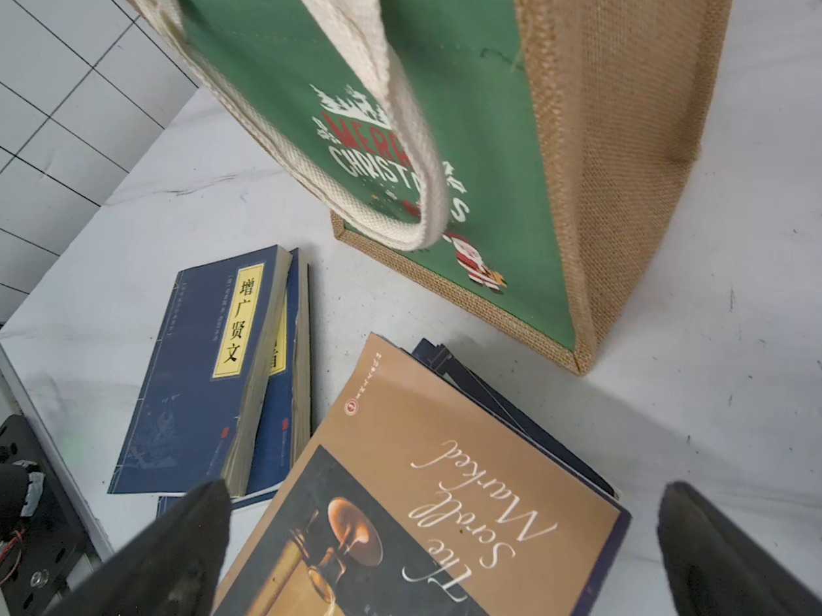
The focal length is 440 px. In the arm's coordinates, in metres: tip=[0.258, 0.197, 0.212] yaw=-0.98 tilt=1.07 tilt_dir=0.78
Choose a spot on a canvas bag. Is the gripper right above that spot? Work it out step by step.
Canvas bag: at (479, 101)
Where the gripper would land: (535, 531)
Error right in the picture ≈ 0.013 m (measured parallel to the ground, though from here the point appears left of the landing spot)
Error up in the picture ≈ 0.111 m
Picture right, in the arm's axes = (cos(yaw), sin(yaw)) = (cos(-0.98), sin(-0.98)) = (0.557, -0.830)
Picture up, in the arm's axes = (-sin(yaw), cos(yaw)) = (0.830, 0.557)
Move = error right × picture right + error up × picture up = 0.013 × (0.557, -0.830) + 0.111 × (0.830, 0.557) = (0.099, 0.051) m
Goal = tip + move = (0.258, 0.197) + (0.099, 0.051) = (0.357, 0.248) m
Distance to move = √(0.099² + 0.051²) = 0.111 m
Lined up (within 0.02 m)? 0.111 ≥ 0.02, so no
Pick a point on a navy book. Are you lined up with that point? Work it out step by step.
Navy book: at (187, 439)
Where the gripper would land: (535, 531)
Error right in the picture ≈ -0.261 m
Error up in the picture ≈ 0.060 m
Picture right, in the arm's axes = (cos(yaw), sin(yaw)) = (cos(-0.98), sin(-0.98)) = (0.557, -0.830)
Picture up, in the arm's axes = (-sin(yaw), cos(yaw)) = (0.830, 0.557)
Move = error right × picture right + error up × picture up = -0.261 × (0.557, -0.830) + 0.060 × (0.830, 0.557) = (-0.096, 0.250) m
Goal = tip + move = (0.258, 0.197) + (-0.096, 0.250) = (0.162, 0.447) m
Distance to move = √((-0.096)² + 0.250²) = 0.268 m
Lined up (within 0.02 m)? 0.268 ≥ 0.02, so no
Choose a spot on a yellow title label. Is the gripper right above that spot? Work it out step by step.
Yellow title label: at (248, 278)
Where the gripper would land: (535, 531)
Error right in the picture ≈ -0.237 m
Error up in the picture ≈ 0.182 m
Picture right, in the arm's axes = (cos(yaw), sin(yaw)) = (cos(-0.98), sin(-0.98)) = (0.557, -0.830)
Picture up, in the arm's axes = (-sin(yaw), cos(yaw)) = (0.830, 0.557)
Move = error right × picture right + error up × picture up = -0.237 × (0.557, -0.830) + 0.182 × (0.830, 0.557) = (0.019, 0.298) m
Goal = tip + move = (0.258, 0.197) + (0.019, 0.298) = (0.277, 0.495) m
Distance to move = √(0.019² + 0.298²) = 0.299 m
Lined up (within 0.02 m)? 0.299 ≥ 0.02, so no
